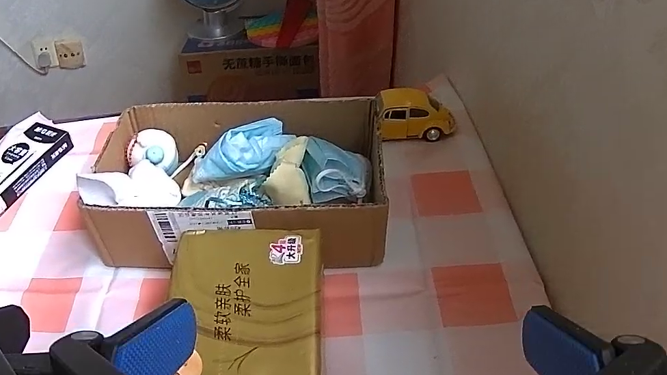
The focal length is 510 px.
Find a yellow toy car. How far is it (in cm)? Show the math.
Position in the image: (411, 113)
Edges: (416, 137), (418, 90)
Apparent size = √((418 - 416)² + (137 - 90)²) = 47 px
Physical size ≈ 4.8 cm
Distance = focal length · physical size / apparent size = 510 · 4.8 / 47 = 52.1 cm
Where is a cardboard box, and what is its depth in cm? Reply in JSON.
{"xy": [130, 237], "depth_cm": 34.6}
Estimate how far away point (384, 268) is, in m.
0.380
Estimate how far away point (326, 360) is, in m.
0.317
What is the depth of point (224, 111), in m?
0.433
